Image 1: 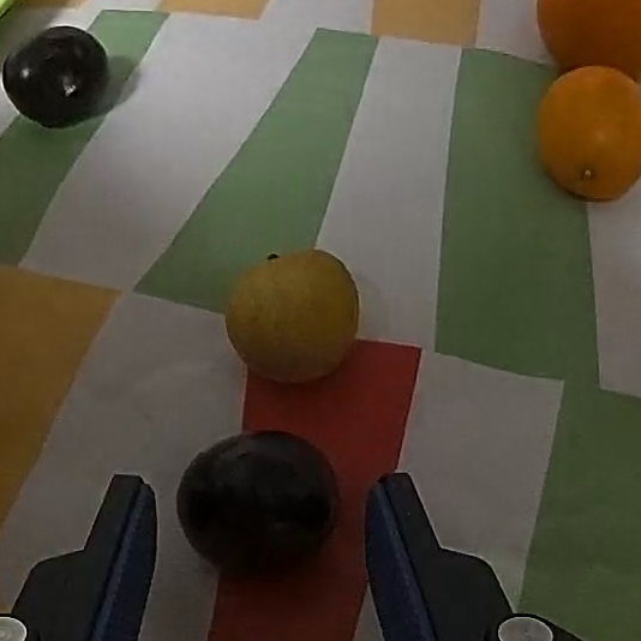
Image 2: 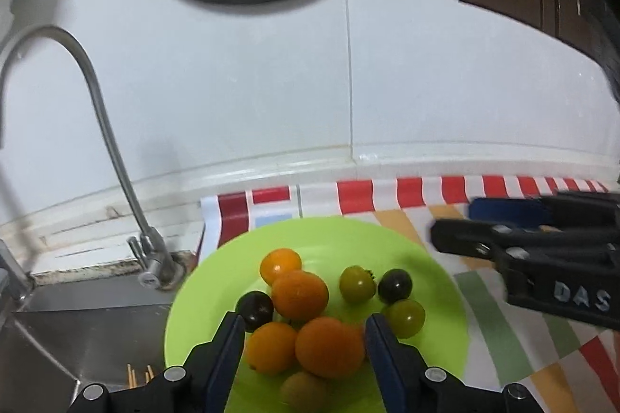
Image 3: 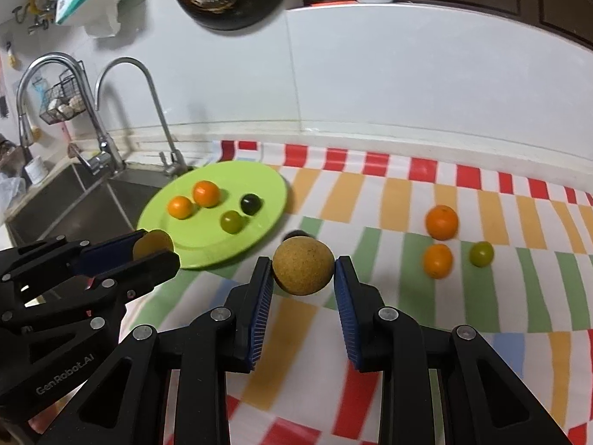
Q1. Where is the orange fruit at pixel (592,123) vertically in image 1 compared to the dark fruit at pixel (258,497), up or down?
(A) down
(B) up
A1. B

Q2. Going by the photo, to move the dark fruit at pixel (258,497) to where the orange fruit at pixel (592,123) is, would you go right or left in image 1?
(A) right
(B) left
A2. A

